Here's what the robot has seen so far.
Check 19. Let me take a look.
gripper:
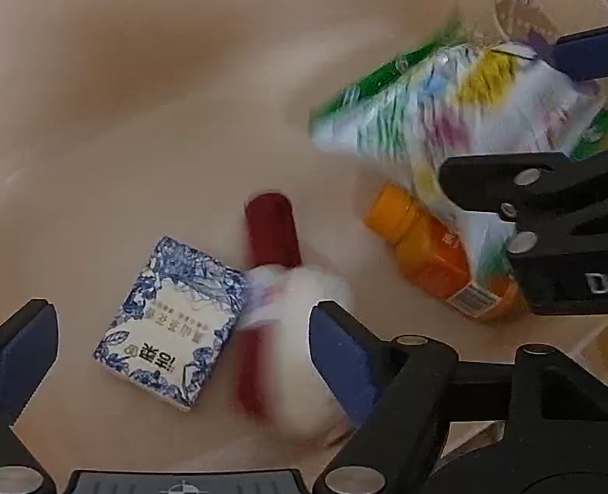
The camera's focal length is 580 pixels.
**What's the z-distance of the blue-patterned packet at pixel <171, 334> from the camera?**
approximately 8.7 in

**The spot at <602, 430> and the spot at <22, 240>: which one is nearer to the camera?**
the spot at <602, 430>

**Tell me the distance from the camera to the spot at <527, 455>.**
approximately 2.8 in

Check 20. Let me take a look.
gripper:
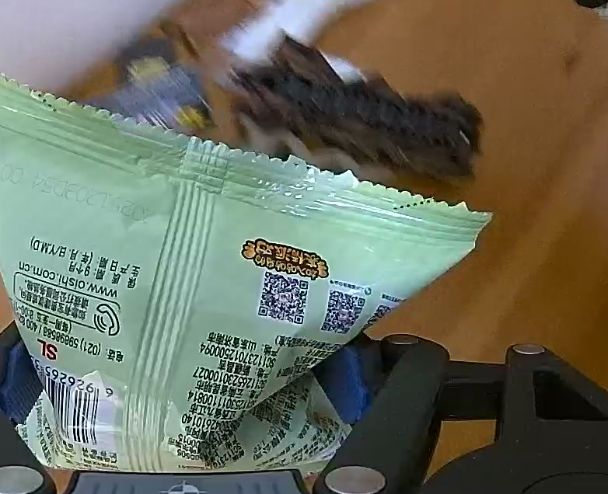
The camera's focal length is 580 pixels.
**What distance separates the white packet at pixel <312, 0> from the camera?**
approximately 13.1 in

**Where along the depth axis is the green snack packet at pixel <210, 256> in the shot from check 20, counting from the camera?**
approximately 3.7 in

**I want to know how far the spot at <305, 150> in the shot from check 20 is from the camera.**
approximately 11.1 in

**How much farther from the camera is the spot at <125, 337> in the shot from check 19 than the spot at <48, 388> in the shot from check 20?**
4.6 in

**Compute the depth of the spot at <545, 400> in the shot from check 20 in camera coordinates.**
approximately 3.6 in

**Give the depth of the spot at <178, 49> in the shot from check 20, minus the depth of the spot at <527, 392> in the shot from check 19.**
9.0 in

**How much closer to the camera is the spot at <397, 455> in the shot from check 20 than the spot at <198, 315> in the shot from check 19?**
6.0 in

